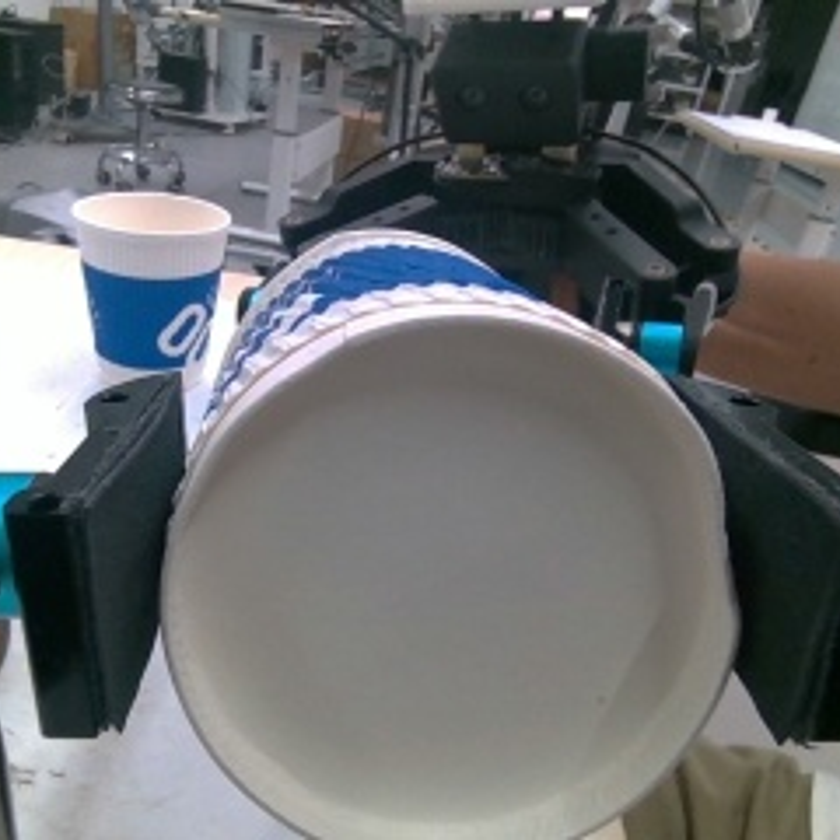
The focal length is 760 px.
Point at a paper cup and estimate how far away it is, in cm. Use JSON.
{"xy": [449, 610], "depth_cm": 8.3}
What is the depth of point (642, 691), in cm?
8.5
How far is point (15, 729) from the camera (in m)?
0.220
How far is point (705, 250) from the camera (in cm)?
18.5
